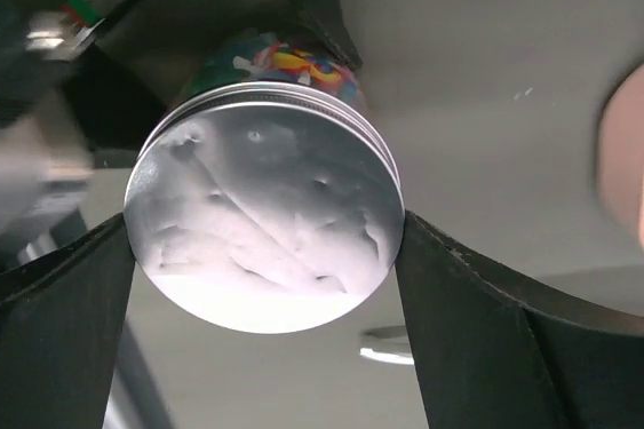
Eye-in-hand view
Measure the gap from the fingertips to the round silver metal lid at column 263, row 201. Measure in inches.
My estimate: 1.3 inches.
